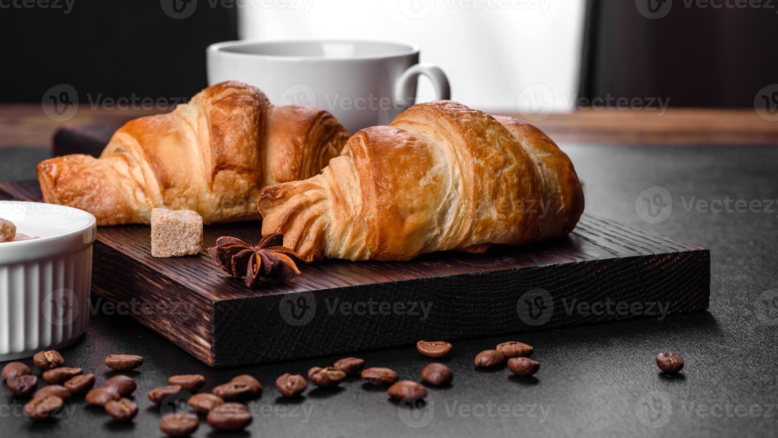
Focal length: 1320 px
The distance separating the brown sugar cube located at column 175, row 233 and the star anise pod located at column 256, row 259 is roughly 1.7 inches.
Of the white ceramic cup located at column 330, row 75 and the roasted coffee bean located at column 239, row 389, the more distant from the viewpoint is the white ceramic cup.
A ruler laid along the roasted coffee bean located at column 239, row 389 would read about 0.6 inches.
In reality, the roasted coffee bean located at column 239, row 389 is 0.3 inches wide.
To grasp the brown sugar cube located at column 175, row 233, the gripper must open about 0.7 inches.
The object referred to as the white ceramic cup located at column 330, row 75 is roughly 4.0 inches long.
